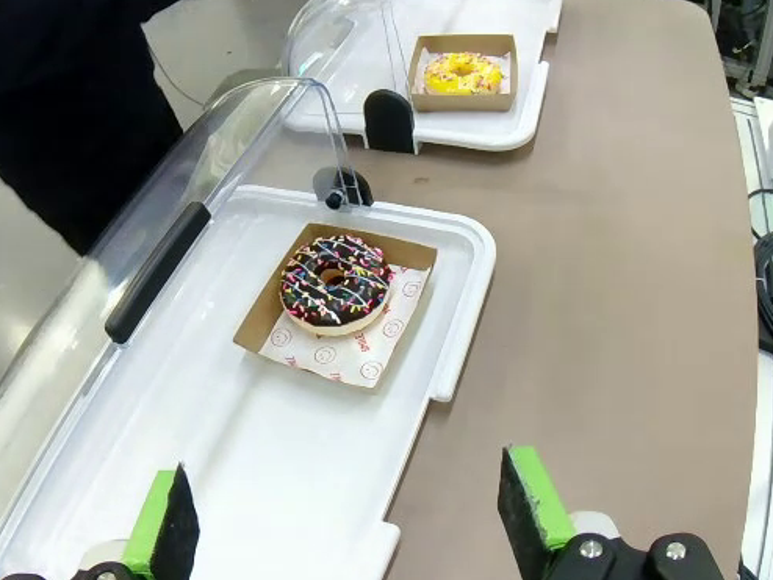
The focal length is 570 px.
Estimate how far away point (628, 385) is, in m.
0.41
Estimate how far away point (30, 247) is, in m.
2.07
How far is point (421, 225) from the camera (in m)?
0.51
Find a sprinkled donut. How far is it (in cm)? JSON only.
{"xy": [335, 282], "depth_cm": 46.9}
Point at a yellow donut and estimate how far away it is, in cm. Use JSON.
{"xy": [460, 74], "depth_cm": 63.9}
